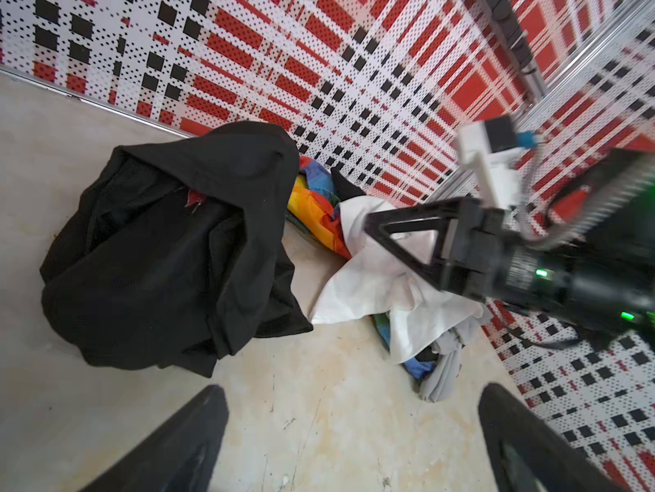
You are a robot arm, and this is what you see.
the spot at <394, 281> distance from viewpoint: 418 mm
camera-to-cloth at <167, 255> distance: 191 mm
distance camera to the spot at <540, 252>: 192 mm
